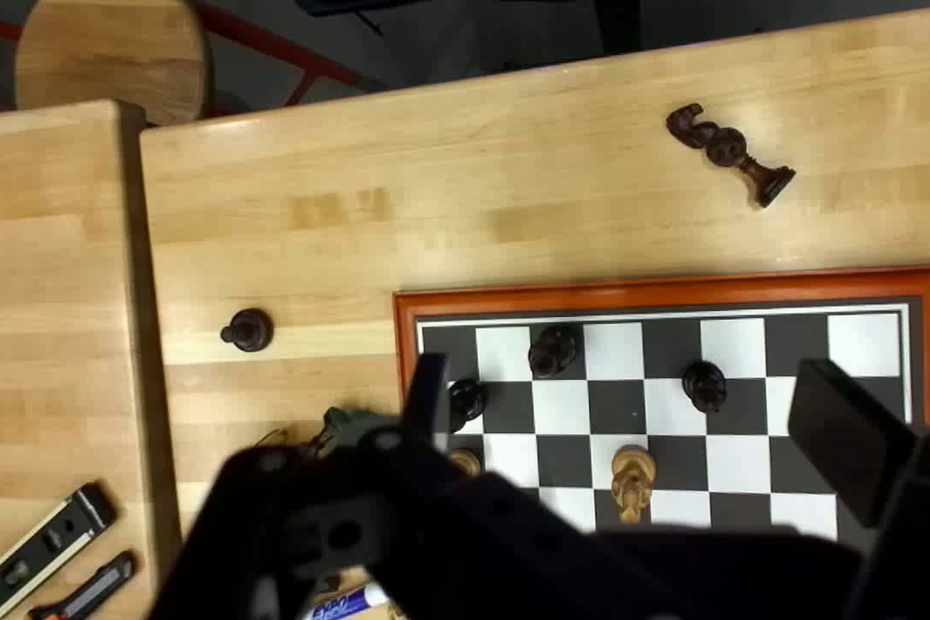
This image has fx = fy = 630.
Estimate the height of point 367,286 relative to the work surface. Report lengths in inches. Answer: 0.0 inches.
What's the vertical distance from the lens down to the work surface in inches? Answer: 18.2 inches.
